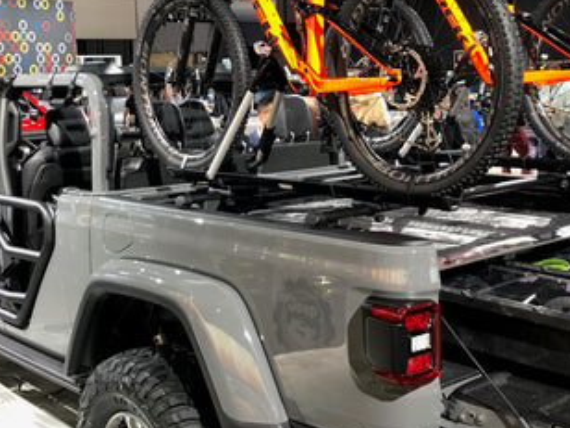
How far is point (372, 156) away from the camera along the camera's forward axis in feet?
10.8

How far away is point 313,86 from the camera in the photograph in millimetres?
3295

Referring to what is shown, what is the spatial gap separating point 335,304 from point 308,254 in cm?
16

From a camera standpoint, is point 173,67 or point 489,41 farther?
point 173,67

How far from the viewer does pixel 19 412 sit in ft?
14.6

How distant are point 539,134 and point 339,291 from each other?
214cm

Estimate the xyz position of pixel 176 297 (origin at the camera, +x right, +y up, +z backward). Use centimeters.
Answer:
(-33, -25, -260)

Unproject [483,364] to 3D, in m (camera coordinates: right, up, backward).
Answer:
(0.62, -0.47, -2.63)

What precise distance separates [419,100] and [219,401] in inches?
55.0

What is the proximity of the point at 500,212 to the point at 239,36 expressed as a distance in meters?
1.39

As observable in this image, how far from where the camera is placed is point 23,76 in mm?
3908

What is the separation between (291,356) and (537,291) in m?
0.81

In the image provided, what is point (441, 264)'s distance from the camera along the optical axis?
8.00ft

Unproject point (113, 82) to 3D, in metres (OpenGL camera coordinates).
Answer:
(-0.85, 0.65, -4.15)

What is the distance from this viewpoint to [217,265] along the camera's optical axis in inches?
102

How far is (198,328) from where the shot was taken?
2.54 meters

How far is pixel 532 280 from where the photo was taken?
2.72 meters

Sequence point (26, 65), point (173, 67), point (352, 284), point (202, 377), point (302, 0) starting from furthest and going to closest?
1. point (26, 65)
2. point (173, 67)
3. point (302, 0)
4. point (202, 377)
5. point (352, 284)

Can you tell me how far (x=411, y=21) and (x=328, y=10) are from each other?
0.40 m

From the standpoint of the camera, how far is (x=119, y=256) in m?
2.99

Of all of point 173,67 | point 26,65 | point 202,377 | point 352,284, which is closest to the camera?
point 352,284

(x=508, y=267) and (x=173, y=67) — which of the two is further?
(x=173, y=67)

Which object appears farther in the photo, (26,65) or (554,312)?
(26,65)
